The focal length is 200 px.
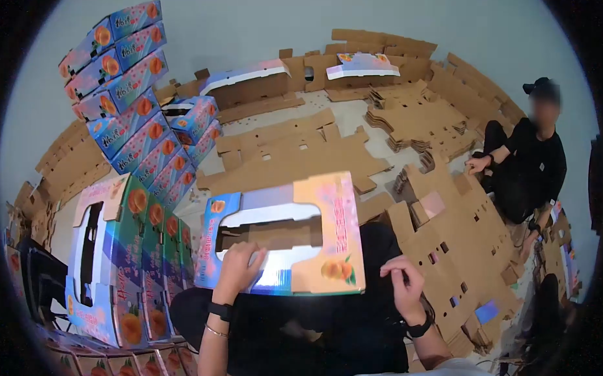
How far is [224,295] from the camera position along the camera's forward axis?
0.32 metres

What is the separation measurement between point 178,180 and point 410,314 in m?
0.87

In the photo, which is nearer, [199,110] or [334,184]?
[334,184]

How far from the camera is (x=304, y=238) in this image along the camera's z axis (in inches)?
18.74

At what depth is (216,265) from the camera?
40.8 centimetres

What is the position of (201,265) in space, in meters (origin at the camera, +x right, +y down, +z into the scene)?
(-0.246, 0.191, 0.421)

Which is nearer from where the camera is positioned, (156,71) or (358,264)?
(358,264)

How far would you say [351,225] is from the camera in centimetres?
36.5

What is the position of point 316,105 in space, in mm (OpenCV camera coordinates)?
(89, -481, 1095)

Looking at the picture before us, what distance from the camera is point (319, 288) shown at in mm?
316

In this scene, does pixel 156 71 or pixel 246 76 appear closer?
pixel 156 71

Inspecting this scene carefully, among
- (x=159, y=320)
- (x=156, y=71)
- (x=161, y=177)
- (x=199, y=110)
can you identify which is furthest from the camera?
(x=199, y=110)

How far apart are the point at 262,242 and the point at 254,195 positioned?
0.13 metres

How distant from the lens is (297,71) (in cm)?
106.0

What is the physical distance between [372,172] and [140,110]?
3.050 feet

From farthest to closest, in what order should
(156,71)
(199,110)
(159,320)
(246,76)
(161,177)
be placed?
(246,76) → (199,110) → (161,177) → (156,71) → (159,320)

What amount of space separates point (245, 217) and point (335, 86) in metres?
1.10

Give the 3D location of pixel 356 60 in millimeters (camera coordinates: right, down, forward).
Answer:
(354, -815, 1047)

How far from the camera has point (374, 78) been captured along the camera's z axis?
1.28m

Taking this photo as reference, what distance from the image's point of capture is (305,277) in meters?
0.33

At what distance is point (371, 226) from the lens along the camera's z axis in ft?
2.16

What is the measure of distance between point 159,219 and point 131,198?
6.22 inches

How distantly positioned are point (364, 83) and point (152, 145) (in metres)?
1.35
